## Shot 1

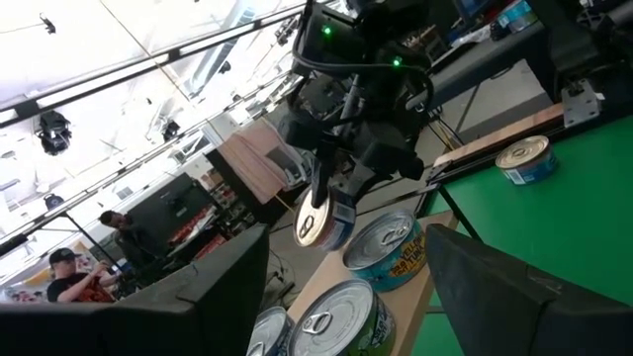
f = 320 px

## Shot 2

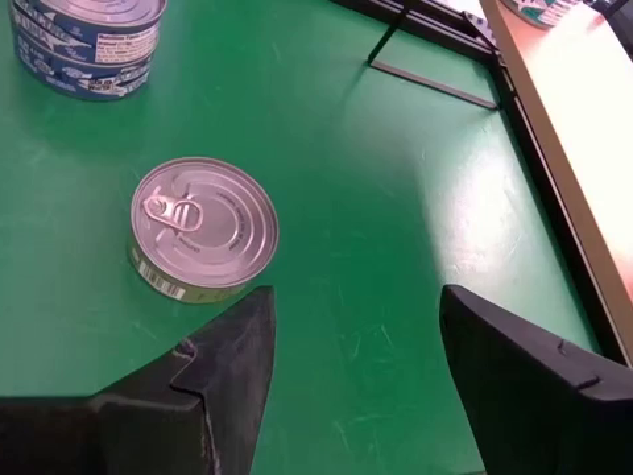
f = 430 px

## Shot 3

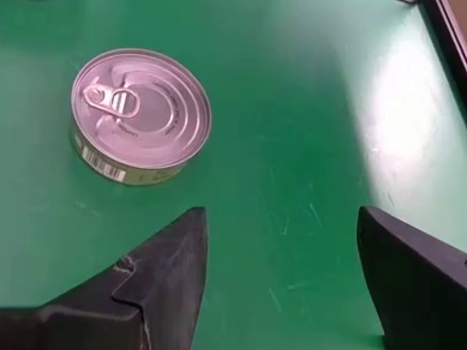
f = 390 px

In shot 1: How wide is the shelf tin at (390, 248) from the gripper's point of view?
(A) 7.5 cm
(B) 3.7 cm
(A)
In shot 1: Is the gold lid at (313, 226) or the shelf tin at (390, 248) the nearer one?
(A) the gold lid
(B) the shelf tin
(B)
